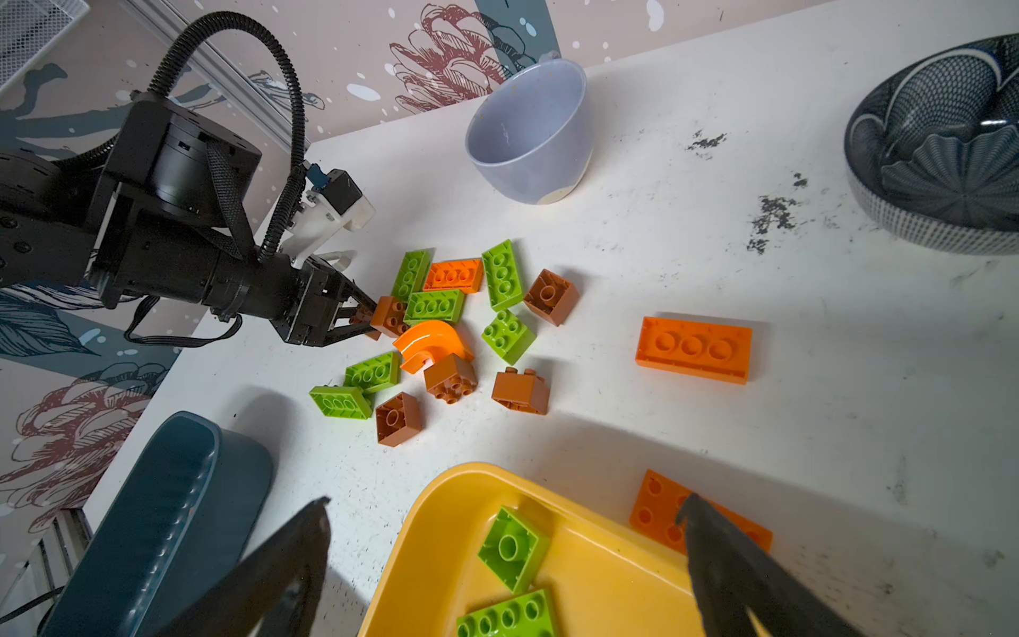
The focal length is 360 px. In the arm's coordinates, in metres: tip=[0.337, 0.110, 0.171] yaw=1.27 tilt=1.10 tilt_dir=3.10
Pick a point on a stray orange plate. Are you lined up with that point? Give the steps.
Stray orange plate: pixel (656, 513)
Where the gripper would land if lowered vertically: (596, 533)
Error right in the image ~ 0.022 m
Error up in the image ~ 0.011 m
Image right, in the arm's axes = (cos(yaw), sin(yaw)) = (cos(1.27), sin(1.27)) = (0.296, 0.955)
Image up, in the arm's axes = (-sin(yaw), cos(yaw)) = (-0.955, 0.296)
Move = error right * image right + error up * image up = 0.022 * (0.296, 0.955) + 0.011 * (-0.955, 0.296) = (-0.004, 0.024) m
New position = tip + move = (0.337, 0.110) + (-0.004, 0.024) = (0.333, 0.134) m
Distance to move = sqrt((-0.004)**2 + 0.024**2) = 0.024 m
Lined up (within 0.02 m)? 0.024 >= 0.02, so no
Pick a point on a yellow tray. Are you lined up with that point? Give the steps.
Yellow tray: pixel (441, 497)
Where the gripper would land if lowered vertically: (596, 533)
Error right in the image ~ -0.093 m
Error up in the image ~ 0.021 m
Image right, in the arm's axes = (cos(yaw), sin(yaw)) = (cos(1.27), sin(1.27)) = (0.296, 0.955)
Image up, in the arm's axes = (-sin(yaw), cos(yaw)) = (-0.955, 0.296)
Move = error right * image right + error up * image up = -0.093 * (0.296, 0.955) + 0.021 * (-0.955, 0.296) = (-0.048, -0.083) m
New position = tip + move = (0.337, 0.110) + (-0.048, -0.083) = (0.289, 0.027) m
Distance to move = sqrt((-0.048)**2 + (-0.083)**2) = 0.096 m
Lined up (within 0.02 m)? 0.096 >= 0.02, so no
